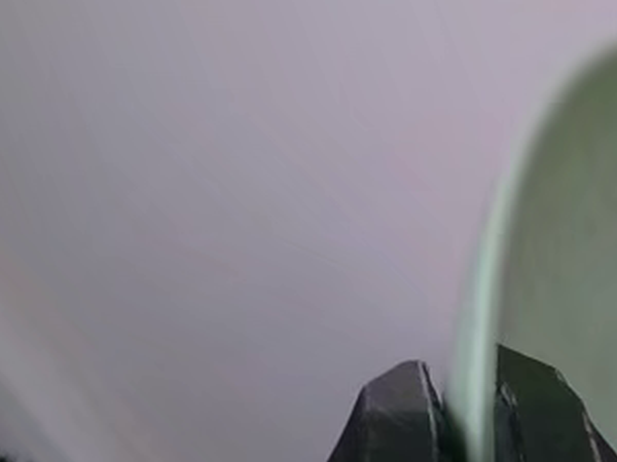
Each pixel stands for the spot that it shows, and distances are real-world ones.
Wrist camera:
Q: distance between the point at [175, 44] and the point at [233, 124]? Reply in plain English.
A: The distance is about 10.1 cm.
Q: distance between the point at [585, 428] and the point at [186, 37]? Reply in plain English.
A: The distance is about 85.9 cm.
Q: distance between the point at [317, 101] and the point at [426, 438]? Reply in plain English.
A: The distance is about 77.2 cm.
